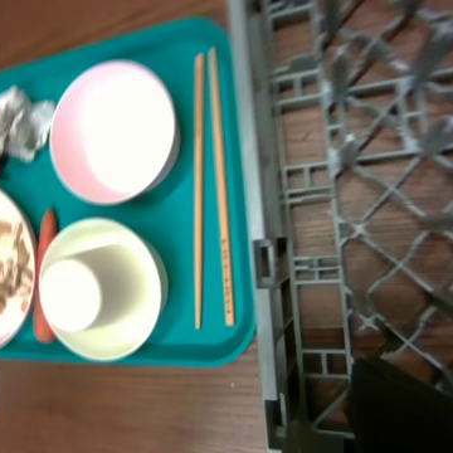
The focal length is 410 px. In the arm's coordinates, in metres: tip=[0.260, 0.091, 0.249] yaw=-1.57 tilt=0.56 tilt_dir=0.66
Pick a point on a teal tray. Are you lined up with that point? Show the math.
Teal tray: at (162, 45)
Where the gripper would land: (268, 284)
Error right in the picture ≈ -0.109 m
Error up in the picture ≈ 0.202 m
Picture right, in the arm's axes = (cos(yaw), sin(yaw)) = (cos(-1.57), sin(-1.57)) = (0.001, -1.000)
Picture up, in the arm's axes = (-sin(yaw), cos(yaw)) = (1.000, 0.001)
Move = error right · picture right + error up · picture up = -0.109 · (0.001, -1.000) + 0.202 · (1.000, 0.001) = (0.202, 0.109) m
New position = tip + move = (0.260, 0.091) + (0.202, 0.109) = (0.462, 0.200) m
Length of the move = √(0.202² + 0.109²) = 0.230 m
Lined up (within 0.02 m)? 0.230 ≥ 0.02, so no
